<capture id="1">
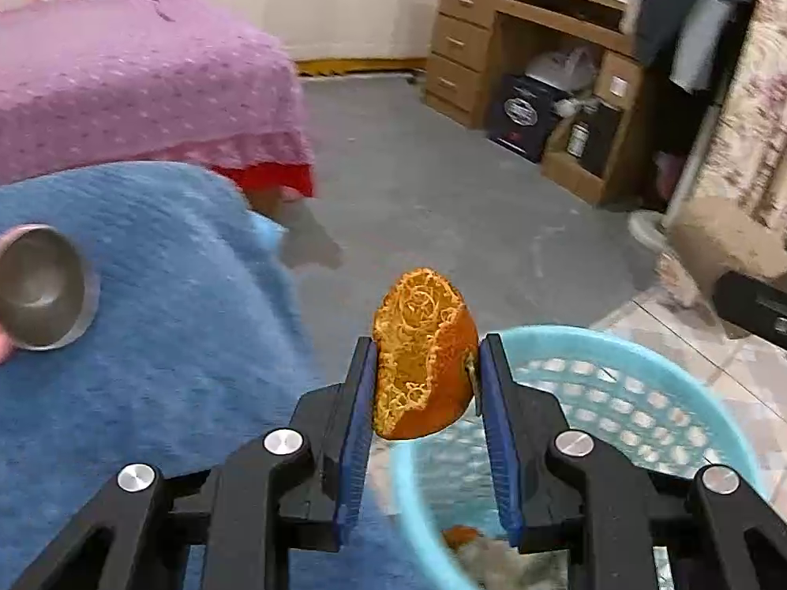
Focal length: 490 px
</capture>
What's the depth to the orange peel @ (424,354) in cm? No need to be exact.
~11cm
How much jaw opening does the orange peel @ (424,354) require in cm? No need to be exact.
~2cm
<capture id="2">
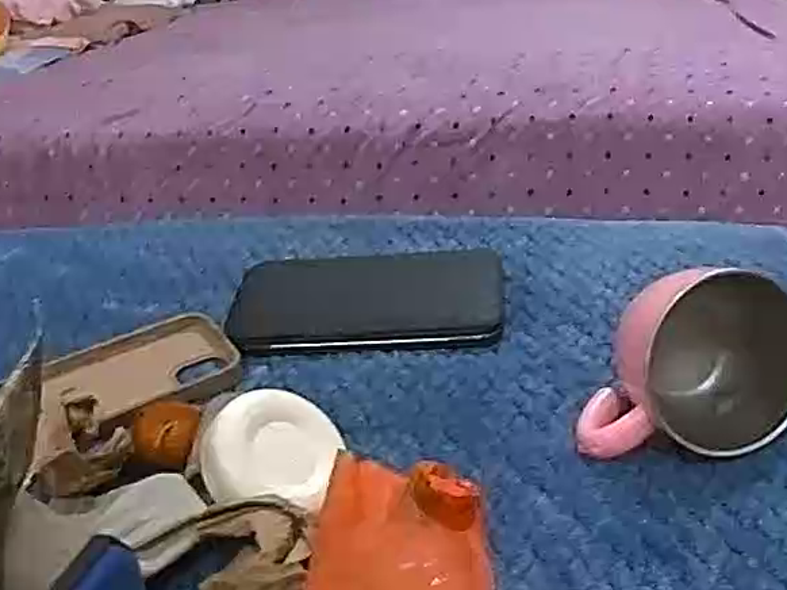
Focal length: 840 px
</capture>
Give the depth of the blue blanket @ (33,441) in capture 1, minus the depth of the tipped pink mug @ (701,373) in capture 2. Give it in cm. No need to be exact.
-17cm
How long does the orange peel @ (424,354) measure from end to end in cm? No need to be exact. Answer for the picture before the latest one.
~4cm
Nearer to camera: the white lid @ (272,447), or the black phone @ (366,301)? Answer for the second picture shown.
The white lid
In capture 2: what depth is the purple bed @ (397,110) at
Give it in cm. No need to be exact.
~109cm
